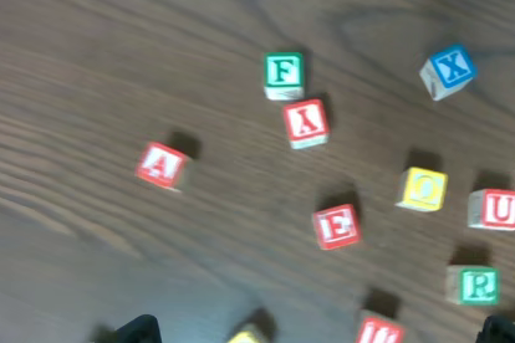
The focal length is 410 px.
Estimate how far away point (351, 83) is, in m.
0.358
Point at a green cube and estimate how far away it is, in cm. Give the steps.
Position in the image: (284, 66)
Opposite edges: (284, 52), (284, 100)
Span in pixels = 100 - 52 = 48 px
True span ≈ 3.8 cm
Distance from the camera = focal length * true span / span in pixels = 410 * 3.8 / 48 = 32.5 cm
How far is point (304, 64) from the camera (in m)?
0.359
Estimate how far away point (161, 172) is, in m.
0.318
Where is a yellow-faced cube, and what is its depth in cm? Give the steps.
Position in the image: (422, 192)
Opposite edges: (401, 186), (444, 194)
Span in pixels = sqrt((444 - 401)^2 + (194 - 186)^2) = 44 px
True span ≈ 3.4 cm
Distance from the camera = focal length * true span / span in pixels = 410 * 3.4 / 44 = 31.7 cm
